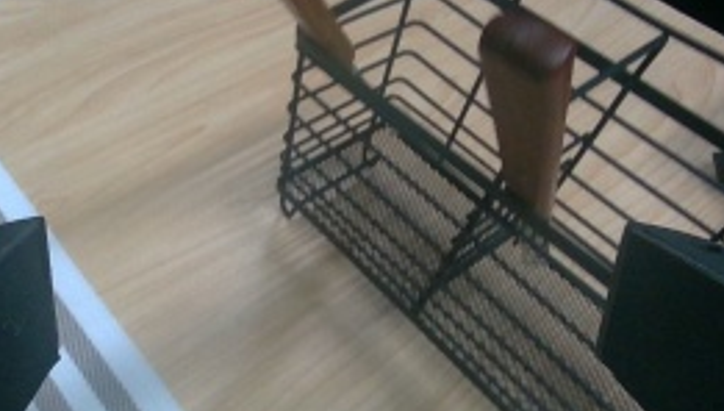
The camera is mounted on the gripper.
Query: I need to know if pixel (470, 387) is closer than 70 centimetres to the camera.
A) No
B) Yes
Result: B
